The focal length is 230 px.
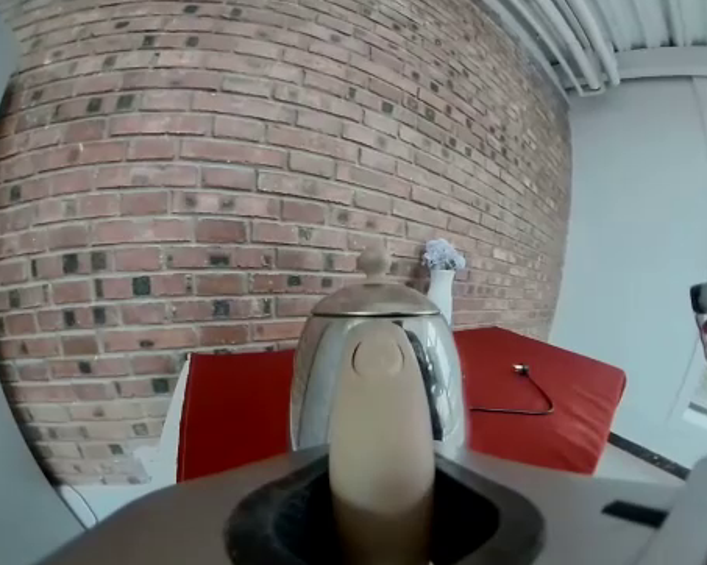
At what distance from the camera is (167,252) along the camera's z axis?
0.451 metres

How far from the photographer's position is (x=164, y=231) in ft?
1.455

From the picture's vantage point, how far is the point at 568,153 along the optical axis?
50.96 inches

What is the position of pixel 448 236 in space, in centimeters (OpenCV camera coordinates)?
(33.4, -17.1, 80.0)

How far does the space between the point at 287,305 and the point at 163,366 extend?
0.339m

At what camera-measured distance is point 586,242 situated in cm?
126.9

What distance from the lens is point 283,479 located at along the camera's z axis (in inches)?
2.29

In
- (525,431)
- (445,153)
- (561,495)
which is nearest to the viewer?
(561,495)

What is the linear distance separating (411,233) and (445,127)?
1.384ft

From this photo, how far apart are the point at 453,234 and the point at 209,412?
85.8 centimetres

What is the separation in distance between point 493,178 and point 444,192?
0.335 m

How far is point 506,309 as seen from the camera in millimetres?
1054

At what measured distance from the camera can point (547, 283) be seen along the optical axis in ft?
4.160

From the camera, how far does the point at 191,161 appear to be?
450 mm

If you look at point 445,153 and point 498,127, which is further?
point 498,127

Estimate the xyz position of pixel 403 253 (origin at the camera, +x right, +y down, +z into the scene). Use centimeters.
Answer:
(15.3, -9.2, 72.1)

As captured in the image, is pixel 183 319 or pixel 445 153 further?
pixel 445 153

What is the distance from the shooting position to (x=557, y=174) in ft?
3.936

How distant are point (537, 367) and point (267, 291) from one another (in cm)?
76.0

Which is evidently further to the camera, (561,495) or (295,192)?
(295,192)

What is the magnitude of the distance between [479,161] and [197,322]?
1.082 metres

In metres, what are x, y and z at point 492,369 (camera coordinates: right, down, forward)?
(0.360, 0.217, 0.517)

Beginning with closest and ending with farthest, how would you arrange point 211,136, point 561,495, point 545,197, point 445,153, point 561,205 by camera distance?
1. point 561,495
2. point 211,136
3. point 445,153
4. point 545,197
5. point 561,205
